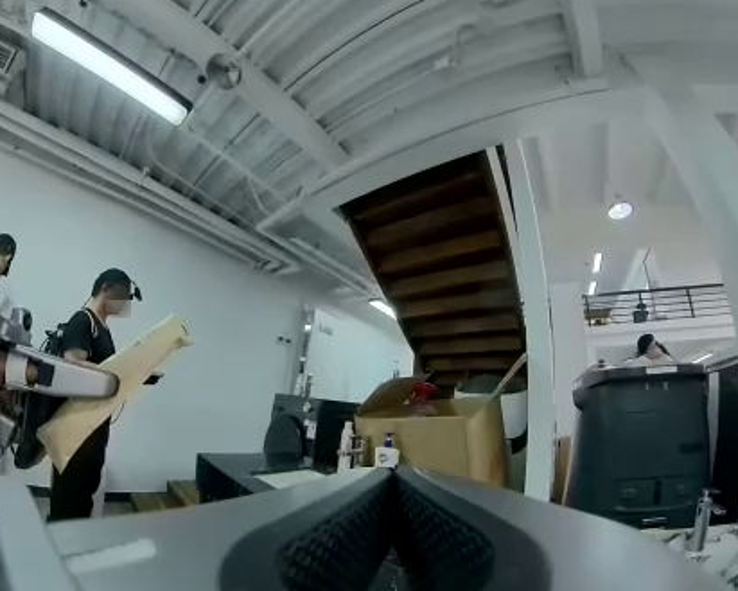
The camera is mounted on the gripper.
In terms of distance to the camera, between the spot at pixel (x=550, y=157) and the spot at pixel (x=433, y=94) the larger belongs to the spot at pixel (x=550, y=157).
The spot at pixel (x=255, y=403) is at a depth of 9.0ft.
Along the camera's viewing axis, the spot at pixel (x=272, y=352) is 10.0ft out.
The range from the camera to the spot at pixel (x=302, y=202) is 7.1ft.
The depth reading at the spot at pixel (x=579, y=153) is 9.7ft.
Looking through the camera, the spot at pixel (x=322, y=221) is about 7.9ft away.
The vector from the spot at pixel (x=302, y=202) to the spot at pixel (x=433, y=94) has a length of 4.1ft.
